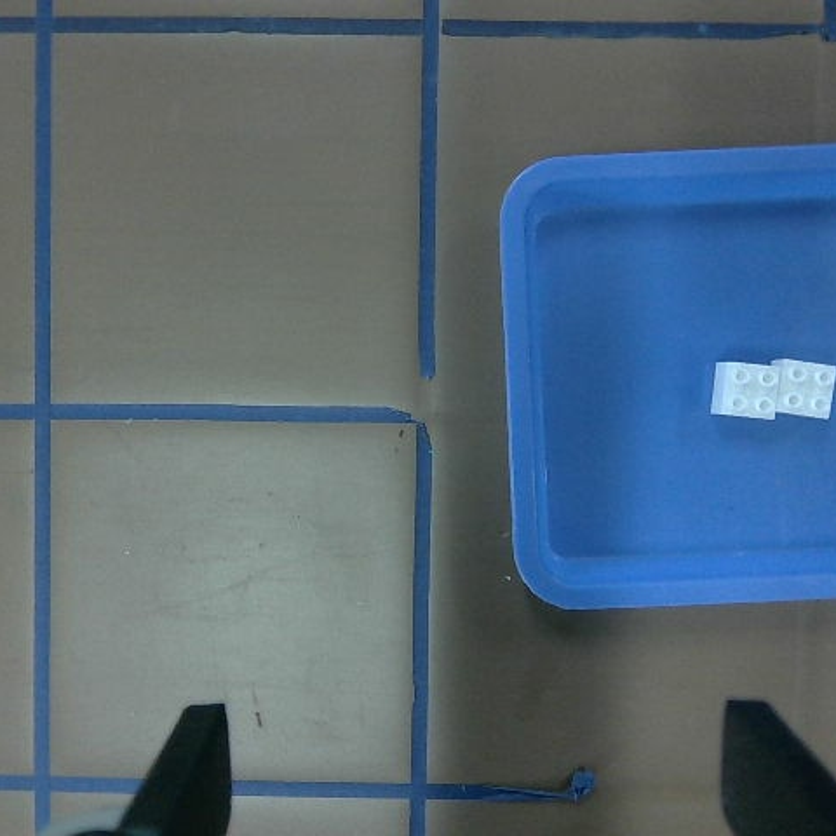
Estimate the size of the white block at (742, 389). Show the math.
Physical size ≈ 3.5 cm
Endpoints: (715, 387), (775, 393)
Size in the image = √((775 − 715)² + (393 − 387)²) = 60 px
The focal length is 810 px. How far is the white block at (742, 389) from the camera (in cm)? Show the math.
Distance from the camera = focal length × physical size ÷ size in the image = 810 × 3.5 ÷ 60 = 47.2 cm
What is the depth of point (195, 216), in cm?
50.2
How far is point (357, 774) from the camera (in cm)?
51.2
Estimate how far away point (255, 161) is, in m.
0.500
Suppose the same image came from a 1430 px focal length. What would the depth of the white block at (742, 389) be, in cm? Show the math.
Distance from the camera = focal length × physical size ÷ size in the image = 1430 × 3.5 ÷ 60 = 83.4 cm
